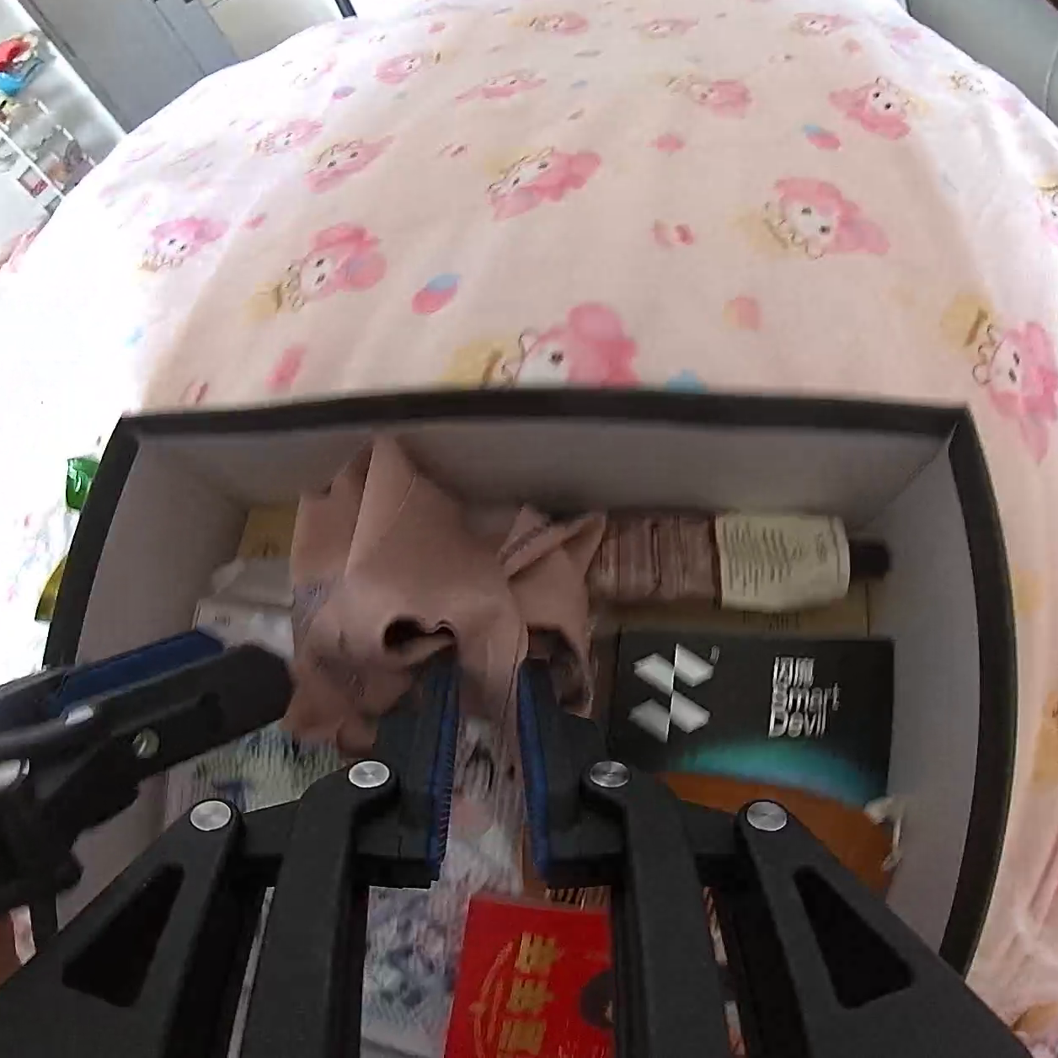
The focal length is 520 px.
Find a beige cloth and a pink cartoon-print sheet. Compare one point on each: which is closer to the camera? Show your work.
Beige cloth: at (397, 576), depth ≈ 12.8 cm
Pink cartoon-print sheet: at (686, 178), depth ≈ 25.4 cm
Comparison: 12.8 < 25.4
Closer: beige cloth
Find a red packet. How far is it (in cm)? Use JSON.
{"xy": [537, 980], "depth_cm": 12.4}
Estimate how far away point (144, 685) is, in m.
0.09
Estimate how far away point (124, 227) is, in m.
0.37
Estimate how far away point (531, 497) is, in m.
0.18
